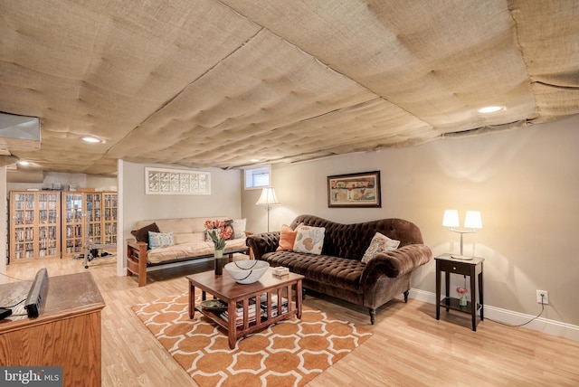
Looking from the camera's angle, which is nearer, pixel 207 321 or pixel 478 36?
pixel 478 36

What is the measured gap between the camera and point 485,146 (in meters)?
2.92

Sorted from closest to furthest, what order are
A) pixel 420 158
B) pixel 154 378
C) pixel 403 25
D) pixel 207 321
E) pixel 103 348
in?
pixel 403 25, pixel 154 378, pixel 103 348, pixel 207 321, pixel 420 158

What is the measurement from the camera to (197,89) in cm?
183

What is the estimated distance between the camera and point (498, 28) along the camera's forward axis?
120cm

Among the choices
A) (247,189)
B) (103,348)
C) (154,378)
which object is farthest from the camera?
(247,189)

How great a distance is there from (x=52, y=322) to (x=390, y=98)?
94.6 inches

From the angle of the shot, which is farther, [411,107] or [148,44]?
[411,107]

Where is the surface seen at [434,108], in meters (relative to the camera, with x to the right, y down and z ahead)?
(1.20, -0.71, 2.21)

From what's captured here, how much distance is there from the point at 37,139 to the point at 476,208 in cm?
431

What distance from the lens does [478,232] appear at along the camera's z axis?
9.78ft

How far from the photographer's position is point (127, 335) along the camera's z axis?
2570 millimetres

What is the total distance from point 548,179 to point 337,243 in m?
2.42

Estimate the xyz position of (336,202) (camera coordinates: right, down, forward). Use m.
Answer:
(0.75, 0.15, 4.33)

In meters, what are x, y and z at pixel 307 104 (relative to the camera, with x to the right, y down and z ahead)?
(0.14, -0.70, 2.10)

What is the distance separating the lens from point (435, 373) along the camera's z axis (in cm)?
197

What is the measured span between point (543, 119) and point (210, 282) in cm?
353

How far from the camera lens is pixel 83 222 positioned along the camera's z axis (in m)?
6.41

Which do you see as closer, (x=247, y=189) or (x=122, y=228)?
(x=122, y=228)

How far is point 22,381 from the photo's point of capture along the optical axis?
1198mm

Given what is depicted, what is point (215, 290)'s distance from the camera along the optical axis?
8.04 ft

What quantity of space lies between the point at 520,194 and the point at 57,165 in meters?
7.52

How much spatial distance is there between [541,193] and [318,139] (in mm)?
2292
